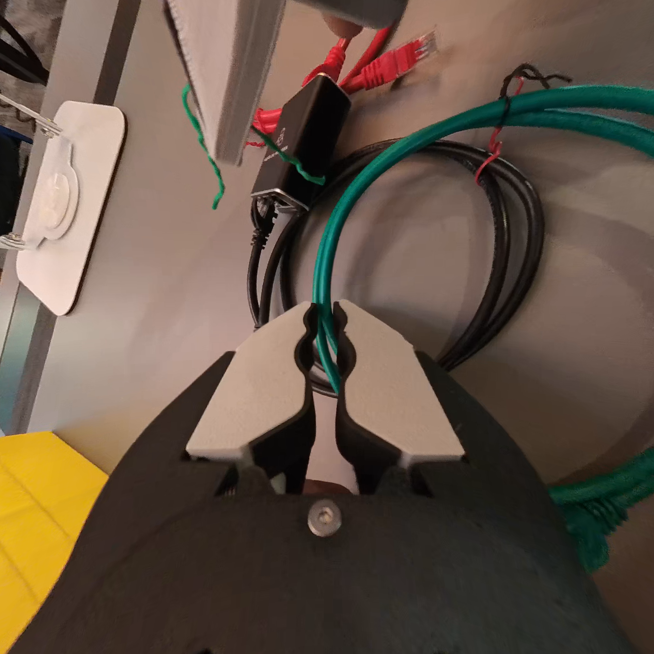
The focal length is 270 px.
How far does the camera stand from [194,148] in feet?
0.747

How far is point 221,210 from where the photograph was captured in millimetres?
210

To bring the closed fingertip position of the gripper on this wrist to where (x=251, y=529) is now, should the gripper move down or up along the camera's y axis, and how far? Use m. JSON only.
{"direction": "down", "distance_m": 0.046}

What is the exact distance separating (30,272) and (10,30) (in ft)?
5.670

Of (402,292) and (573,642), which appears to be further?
(402,292)

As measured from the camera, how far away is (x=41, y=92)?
7.088 feet

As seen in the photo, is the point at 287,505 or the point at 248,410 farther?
the point at 248,410

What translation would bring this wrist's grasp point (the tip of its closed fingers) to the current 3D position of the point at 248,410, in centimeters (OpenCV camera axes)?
(-2.1, 3.3, -6.9)

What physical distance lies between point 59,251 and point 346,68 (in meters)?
0.350

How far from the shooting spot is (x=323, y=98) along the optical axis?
0.429 feet

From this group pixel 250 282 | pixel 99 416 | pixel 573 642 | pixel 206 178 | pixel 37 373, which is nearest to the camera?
pixel 573 642

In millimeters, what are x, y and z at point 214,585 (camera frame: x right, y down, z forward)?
(-17, 39, 41)

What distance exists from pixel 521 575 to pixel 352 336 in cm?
7.1

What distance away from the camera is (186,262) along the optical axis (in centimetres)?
22.3

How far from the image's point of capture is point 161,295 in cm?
23.4

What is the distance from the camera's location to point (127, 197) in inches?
10.47

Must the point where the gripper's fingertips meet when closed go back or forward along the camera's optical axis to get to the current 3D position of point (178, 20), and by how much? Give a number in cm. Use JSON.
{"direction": "back", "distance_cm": 9.6}

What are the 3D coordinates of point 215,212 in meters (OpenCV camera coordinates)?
(-0.086, -0.089, 0.213)

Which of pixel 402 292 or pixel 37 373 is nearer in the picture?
pixel 402 292

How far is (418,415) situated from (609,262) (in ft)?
0.366

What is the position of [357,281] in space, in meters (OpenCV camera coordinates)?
(0.018, -0.026, 0.159)

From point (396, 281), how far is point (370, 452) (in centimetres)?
10.3

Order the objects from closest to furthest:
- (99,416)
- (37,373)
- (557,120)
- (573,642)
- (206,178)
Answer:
(573,642)
(557,120)
(206,178)
(99,416)
(37,373)

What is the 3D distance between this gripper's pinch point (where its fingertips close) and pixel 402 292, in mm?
41

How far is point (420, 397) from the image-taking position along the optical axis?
0.252 ft

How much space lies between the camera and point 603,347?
0.111m

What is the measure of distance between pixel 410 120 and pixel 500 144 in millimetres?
52
